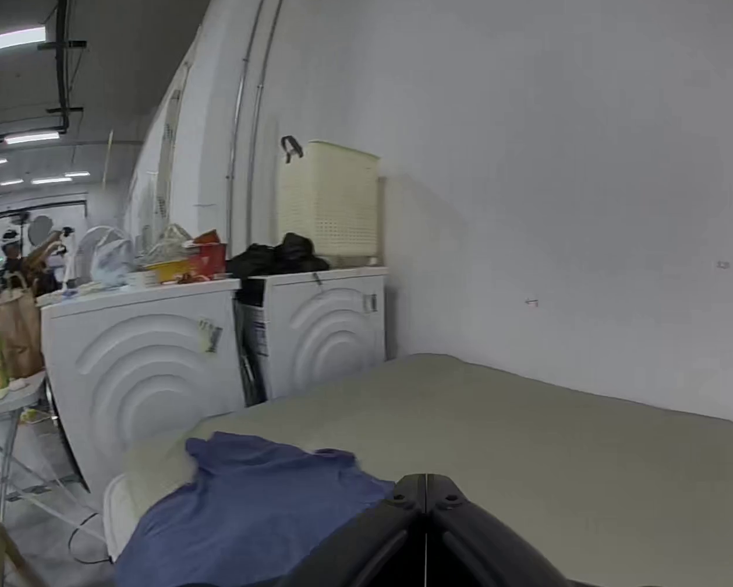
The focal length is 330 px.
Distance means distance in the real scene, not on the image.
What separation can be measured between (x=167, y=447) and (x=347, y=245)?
963mm

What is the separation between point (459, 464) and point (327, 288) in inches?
29.81

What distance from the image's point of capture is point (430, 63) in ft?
4.247

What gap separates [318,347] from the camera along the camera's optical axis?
1146 millimetres

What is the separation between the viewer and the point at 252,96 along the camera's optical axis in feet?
5.641

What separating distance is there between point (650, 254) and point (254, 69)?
2.192 m

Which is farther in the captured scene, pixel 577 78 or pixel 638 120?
pixel 577 78

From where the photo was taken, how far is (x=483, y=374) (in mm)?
1065

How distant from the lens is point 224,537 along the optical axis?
38.6 cm

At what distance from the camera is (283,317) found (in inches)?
40.79

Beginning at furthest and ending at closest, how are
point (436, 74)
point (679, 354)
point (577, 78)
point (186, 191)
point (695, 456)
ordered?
point (186, 191)
point (436, 74)
point (577, 78)
point (679, 354)
point (695, 456)

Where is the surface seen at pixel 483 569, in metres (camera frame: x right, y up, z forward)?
(0.022, -0.059, 0.051)

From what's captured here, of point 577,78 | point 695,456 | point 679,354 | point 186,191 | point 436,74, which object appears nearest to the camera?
point 695,456

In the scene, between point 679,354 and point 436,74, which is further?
point 436,74

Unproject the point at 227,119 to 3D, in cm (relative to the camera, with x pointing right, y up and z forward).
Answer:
(-81.9, 98.5, 165.2)

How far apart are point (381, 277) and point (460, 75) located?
941 mm

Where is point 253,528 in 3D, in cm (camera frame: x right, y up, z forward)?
(-19.2, -34.7, 41.0)

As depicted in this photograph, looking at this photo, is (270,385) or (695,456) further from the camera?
(270,385)

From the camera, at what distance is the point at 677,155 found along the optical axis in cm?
64.8

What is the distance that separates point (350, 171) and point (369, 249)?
13.47 inches

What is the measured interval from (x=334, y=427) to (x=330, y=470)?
0.172 metres

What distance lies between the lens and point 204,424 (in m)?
0.738

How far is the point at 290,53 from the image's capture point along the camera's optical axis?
1810 millimetres
